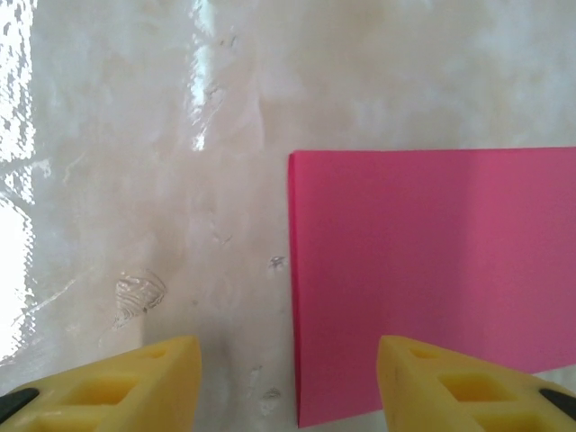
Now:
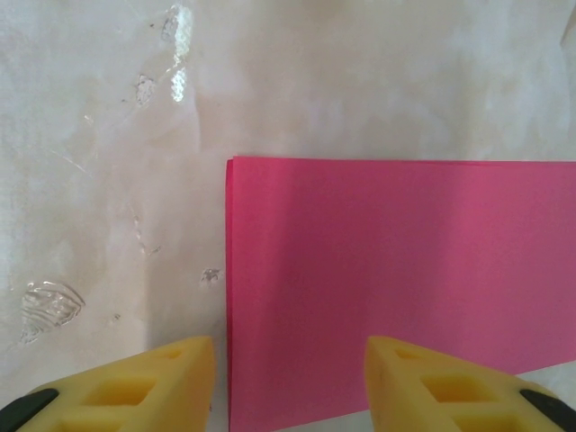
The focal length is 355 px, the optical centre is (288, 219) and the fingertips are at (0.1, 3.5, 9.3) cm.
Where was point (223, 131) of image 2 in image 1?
[284, 129]
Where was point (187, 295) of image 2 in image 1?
[256, 282]
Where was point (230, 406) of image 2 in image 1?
[299, 393]
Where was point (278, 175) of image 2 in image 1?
[333, 167]
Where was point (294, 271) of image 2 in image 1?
[350, 259]
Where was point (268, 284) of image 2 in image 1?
[328, 271]
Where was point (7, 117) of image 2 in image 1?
[107, 125]
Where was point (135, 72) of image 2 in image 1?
[209, 82]
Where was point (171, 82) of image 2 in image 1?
[239, 89]
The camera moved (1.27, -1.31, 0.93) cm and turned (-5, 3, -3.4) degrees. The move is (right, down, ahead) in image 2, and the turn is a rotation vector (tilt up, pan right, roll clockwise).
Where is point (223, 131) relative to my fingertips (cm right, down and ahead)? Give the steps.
Match in image 1: (284, 129)
Lens distortion: small
With the camera's turn undone = (284, 129) rotated by (5, -3, 3.4) degrees = (271, 94)
Shift in x = 271 − 223 = 48 px
Pixels from centre = 271 − 288 = -17 px
Depth = (focal length × move right − pixels from centre × move ahead) ÷ shift = (355 × 1.27 − (-17) × 0.93) ÷ 48 = (450.85 − (-15.81)) ÷ 48 = 466.66 ÷ 48 = 9.7 cm
Right of the camera = (x − centre x) × depth ÷ focal length = (223 − 288) × 9.7 ÷ 355 = -1.8 cm
Down from the camera = (y − centre y) × depth ÷ focal length = (131 − 219) × 9.7 ÷ 355 = -2.4 cm
From the fingertips = (right, down, depth) − fingertips = (-1.8, -2.4, 9.7) − (0.1, 3.5, 9.3) = (-1.9, -5.9, 0.4) cm
If I closed now, would that point be between the fingertips? no
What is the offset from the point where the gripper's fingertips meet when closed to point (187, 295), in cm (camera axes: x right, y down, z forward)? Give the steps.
Match in image 1: (256, 282)
Lens distortion: small
With the camera's turn undone = (256, 282) rotated by (5, -3, 3.4) degrees = (235, 248)
Shift in x = 235 − 187 = 48 px
Pixels from centre = 235 − 288 = -53 px
Depth = (focal length × move right − pixels from centre × move ahead) ÷ shift = (355 × 1.27 − (-53) × 0.93) ÷ 48 = (450.85 − (-49.29)) ÷ 48 = 500.14 ÷ 48 = 10.4 cm
Right of the camera = (x − centre x) × depth ÷ focal length = (187 − 288) × 10.4 ÷ 355 = -3.0 cm
Down from the camera = (y − centre y) × depth ÷ focal length = (295 − 219) × 10.4 ÷ 355 = 2.2 cm
From the fingertips = (right, down, depth) − fingertips = (-3.0, 2.2, 10.4) − (0.1, 3.5, 9.3) = (-3.1, -1.3, 1.1) cm
If I closed now, would that point be between the fingertips? no
